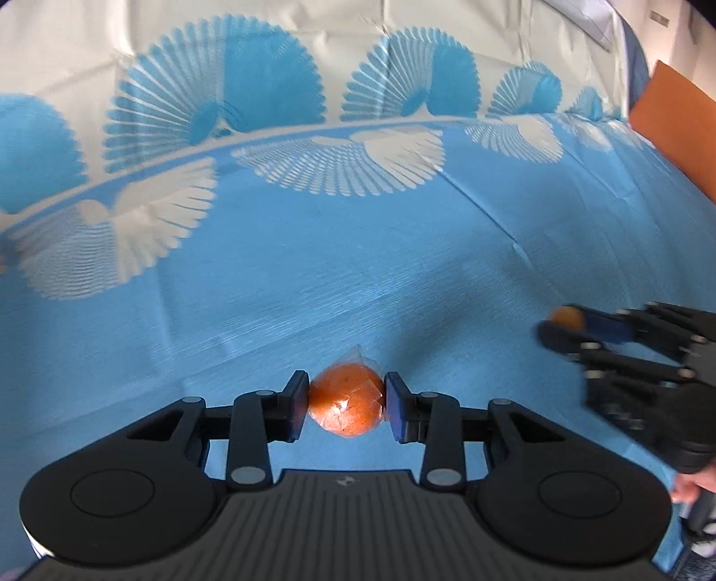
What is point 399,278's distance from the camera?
259mm

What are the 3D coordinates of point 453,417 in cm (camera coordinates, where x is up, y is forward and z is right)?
(-3.3, 8.6, 2.9)

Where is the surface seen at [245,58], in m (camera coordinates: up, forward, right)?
(0.270, 0.290, -0.116)

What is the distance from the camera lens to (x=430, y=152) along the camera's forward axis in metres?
0.385

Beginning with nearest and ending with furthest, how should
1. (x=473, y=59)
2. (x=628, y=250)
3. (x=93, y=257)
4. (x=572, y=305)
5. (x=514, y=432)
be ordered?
(x=514, y=432) → (x=572, y=305) → (x=93, y=257) → (x=628, y=250) → (x=473, y=59)

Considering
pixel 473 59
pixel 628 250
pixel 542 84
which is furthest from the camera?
pixel 542 84

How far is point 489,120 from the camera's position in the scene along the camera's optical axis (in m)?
0.471

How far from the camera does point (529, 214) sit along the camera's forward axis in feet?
1.073

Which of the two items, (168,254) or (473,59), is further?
(473,59)

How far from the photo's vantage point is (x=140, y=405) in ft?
0.599

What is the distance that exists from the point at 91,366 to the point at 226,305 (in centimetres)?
12.1

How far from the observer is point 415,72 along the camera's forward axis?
15.44 inches

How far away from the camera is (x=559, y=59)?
47.5 cm

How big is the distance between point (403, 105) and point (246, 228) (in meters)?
0.309

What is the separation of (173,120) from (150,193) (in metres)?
0.086

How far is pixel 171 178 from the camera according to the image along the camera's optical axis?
0.314 metres

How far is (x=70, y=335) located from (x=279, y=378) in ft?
0.619

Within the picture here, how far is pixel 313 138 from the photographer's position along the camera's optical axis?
379 millimetres

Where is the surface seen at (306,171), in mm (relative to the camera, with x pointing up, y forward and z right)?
(138, 341, -46)

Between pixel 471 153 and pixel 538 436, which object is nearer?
pixel 538 436

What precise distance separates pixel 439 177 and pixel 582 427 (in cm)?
29.3

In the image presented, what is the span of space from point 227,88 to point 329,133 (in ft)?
0.471
